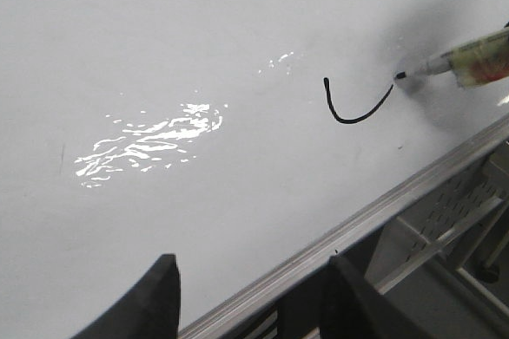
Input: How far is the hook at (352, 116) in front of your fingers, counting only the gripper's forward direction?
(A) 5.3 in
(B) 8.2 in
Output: (B)
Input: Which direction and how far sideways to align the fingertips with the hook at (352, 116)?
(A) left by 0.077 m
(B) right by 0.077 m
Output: (B)
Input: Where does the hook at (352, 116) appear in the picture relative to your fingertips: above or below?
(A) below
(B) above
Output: (B)
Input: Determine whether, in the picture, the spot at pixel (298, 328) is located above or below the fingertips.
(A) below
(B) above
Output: (A)
